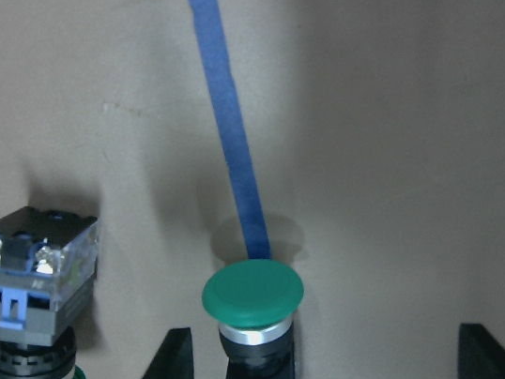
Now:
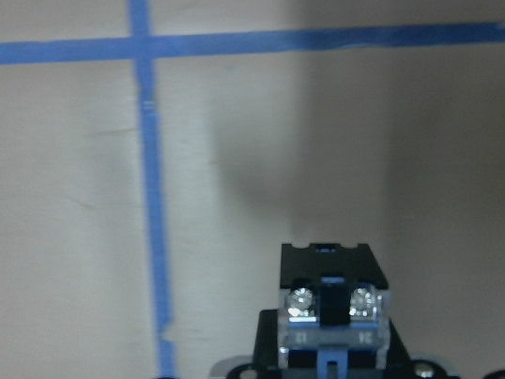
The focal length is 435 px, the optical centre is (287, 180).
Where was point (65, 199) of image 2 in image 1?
[104, 104]
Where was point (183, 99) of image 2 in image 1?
out of view
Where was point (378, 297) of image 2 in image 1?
moved
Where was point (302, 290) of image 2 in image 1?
moved
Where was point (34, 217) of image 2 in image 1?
[68, 134]
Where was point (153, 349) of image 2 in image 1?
hidden
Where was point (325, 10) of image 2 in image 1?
out of view
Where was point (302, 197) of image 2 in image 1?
[436, 63]
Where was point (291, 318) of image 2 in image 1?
moved
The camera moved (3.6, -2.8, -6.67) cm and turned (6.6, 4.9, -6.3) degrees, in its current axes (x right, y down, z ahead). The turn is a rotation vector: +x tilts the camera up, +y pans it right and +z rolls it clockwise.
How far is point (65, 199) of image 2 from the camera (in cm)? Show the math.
Match in image 1: (104, 104)
Lens distortion: small
Without the rotation = (104, 104) rotated by (-6.6, -4.9, 6.3) degrees = (69, 131)
Shift in y = 131 - 199 = -68 px
Pixels from centre = 131 - 180 = -49 px
Depth = (focal length * move down - pixels from centre * move ahead) / shift = (435 * (-2.8) - (-49) * (-6.67)) / (-68) = (-1218 - 326.83) / (-68) = -1544.83 / (-68) = 22.7 cm
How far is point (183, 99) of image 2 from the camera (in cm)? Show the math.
Match in image 1: out of view, so can't triangulate
Estimated depth ≈ 21.8 cm
